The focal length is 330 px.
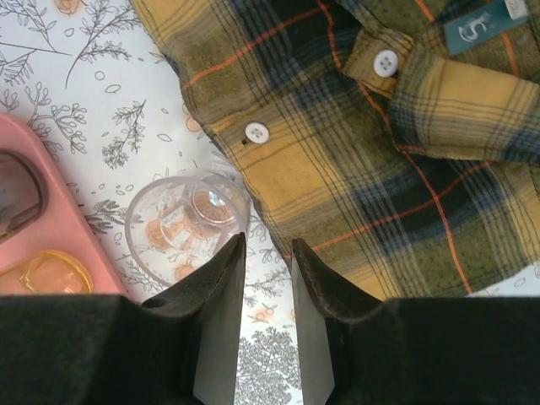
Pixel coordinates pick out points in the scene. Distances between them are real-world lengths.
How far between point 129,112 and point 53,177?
70 millimetres

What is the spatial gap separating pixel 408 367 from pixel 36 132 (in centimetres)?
27.7

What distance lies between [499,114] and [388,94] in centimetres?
5.7

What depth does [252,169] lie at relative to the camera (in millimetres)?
183

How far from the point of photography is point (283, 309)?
25.9 cm

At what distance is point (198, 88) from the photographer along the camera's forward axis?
172mm

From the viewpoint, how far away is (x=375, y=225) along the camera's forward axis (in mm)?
188

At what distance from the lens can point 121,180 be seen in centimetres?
23.8

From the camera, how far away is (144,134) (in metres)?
0.225

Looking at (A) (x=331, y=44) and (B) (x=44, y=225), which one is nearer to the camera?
(A) (x=331, y=44)

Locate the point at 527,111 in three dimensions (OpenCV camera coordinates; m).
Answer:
(0.126, -0.044, 0.162)

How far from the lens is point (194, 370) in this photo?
2.40 inches

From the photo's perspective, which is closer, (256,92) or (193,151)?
(256,92)

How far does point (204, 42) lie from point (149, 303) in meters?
0.135

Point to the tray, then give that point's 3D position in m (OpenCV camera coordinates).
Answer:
[68,212], at (-0.151, 0.008, 0.245)

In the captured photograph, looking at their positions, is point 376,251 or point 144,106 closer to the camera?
point 376,251

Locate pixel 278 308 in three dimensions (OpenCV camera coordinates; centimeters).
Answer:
(0.6, 8.4, 26.0)

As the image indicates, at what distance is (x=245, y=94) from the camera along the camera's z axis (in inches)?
6.53

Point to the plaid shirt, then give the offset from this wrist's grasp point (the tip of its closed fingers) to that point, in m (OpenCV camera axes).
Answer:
[380,169], offset (0.058, -0.036, 0.022)
